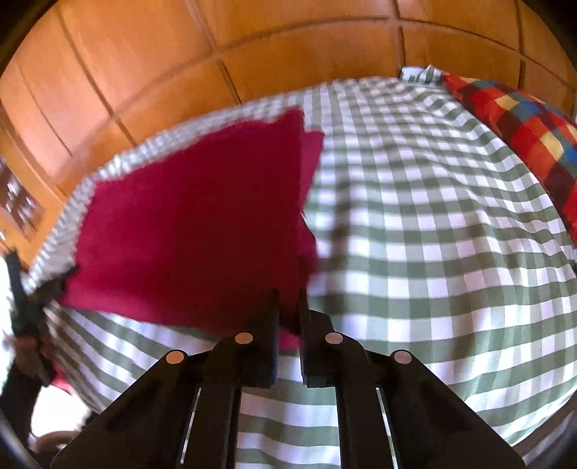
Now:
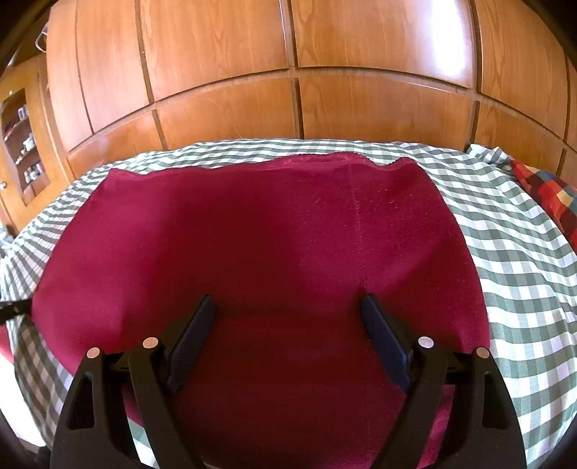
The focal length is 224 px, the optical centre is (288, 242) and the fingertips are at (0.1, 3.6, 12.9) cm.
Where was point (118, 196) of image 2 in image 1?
[107, 200]
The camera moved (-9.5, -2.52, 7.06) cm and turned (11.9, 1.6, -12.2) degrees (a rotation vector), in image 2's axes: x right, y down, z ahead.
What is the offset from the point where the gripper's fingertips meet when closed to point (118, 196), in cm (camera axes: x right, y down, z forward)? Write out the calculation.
Match in image 1: (107, 200)
Lens distortion: too large to triangulate
Estimated depth ≈ 19.6 cm
Right of the camera ≈ -19.3 cm
Down from the camera ≈ -5.3 cm
Offset = (right, down, depth) − fingertips = (-19.3, -5.3, 19.6) − (0.1, 3.6, 12.9) = (-19.4, -8.9, 6.7) cm
Would closing now pinch that exact spot? no
